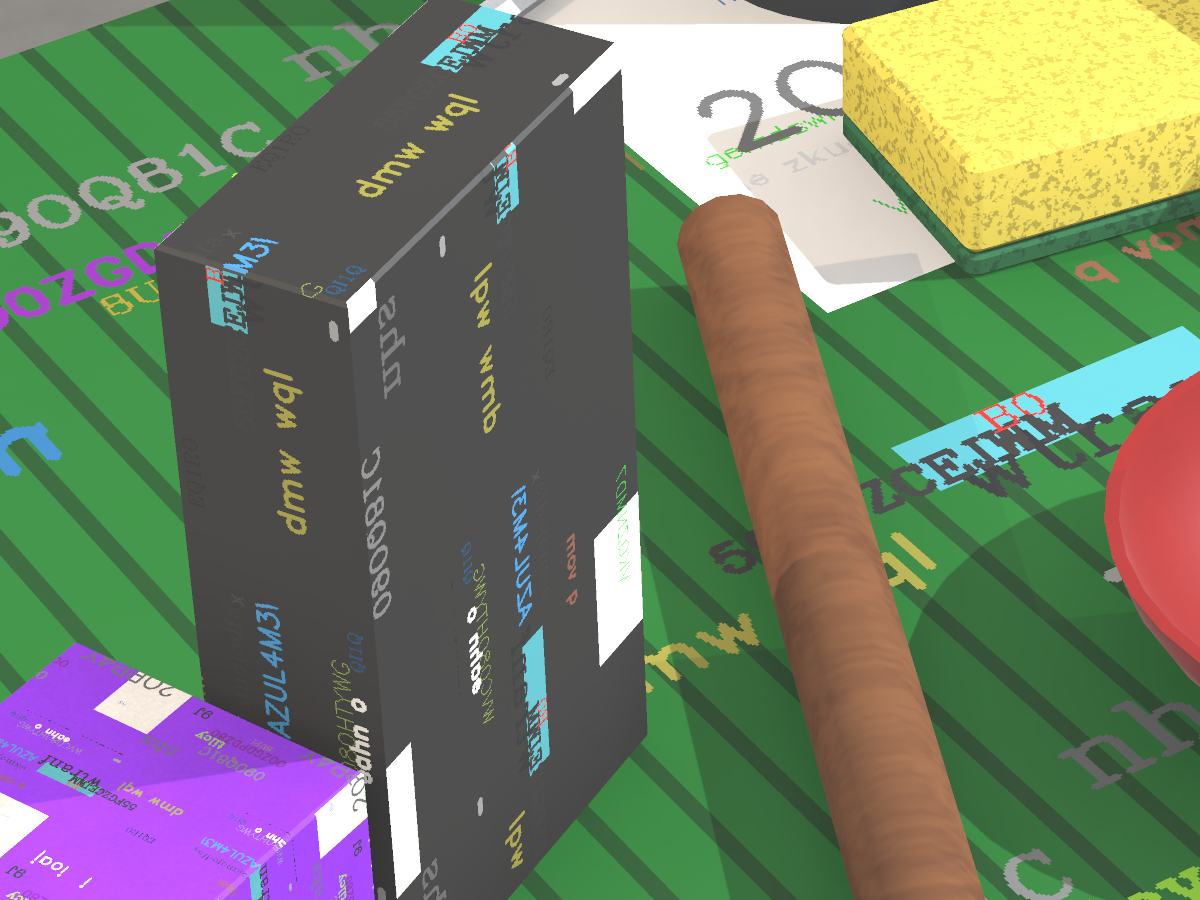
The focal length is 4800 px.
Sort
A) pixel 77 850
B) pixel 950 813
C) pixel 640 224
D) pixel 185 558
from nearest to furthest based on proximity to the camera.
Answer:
pixel 77 850 → pixel 950 813 → pixel 185 558 → pixel 640 224

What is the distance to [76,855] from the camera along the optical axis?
864mm

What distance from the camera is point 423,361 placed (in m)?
0.855

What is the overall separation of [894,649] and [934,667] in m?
0.034

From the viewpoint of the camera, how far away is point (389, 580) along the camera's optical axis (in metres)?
0.867

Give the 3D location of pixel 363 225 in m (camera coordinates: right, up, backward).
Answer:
(-0.042, 0.040, -0.844)

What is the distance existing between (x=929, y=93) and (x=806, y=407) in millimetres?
119

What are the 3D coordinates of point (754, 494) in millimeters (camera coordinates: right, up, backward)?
(33, -10, -1026)

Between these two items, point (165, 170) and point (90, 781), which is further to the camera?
point (165, 170)

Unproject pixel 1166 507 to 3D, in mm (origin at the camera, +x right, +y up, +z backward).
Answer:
(119, -12, -1008)

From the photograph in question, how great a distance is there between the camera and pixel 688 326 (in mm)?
1108

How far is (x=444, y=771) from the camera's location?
910 millimetres

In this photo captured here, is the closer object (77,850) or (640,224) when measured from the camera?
(77,850)

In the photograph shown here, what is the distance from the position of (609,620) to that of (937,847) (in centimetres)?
8.3

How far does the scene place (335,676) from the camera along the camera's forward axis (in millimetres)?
880

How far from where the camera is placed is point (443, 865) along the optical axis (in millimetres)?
921

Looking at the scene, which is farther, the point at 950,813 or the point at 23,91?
the point at 23,91

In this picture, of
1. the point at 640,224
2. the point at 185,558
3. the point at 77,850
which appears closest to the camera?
the point at 77,850

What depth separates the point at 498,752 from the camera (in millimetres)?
929

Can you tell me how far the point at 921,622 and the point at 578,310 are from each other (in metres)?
0.148

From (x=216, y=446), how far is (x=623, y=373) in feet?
0.334

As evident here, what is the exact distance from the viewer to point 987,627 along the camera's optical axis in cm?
101.6
